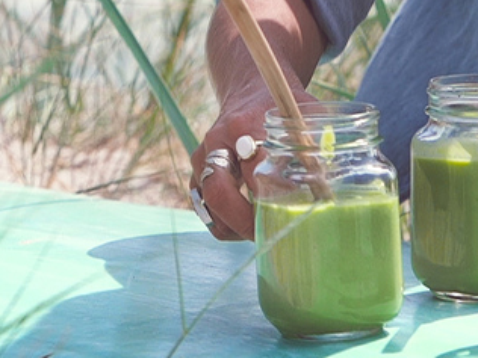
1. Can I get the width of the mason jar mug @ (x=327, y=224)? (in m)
Around 0.076 metres across.
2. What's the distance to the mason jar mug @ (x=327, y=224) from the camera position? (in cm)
The mason jar mug @ (x=327, y=224) sits about 109.3 centimetres away.
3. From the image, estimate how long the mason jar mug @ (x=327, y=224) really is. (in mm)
Somewhere around 128 millimetres.
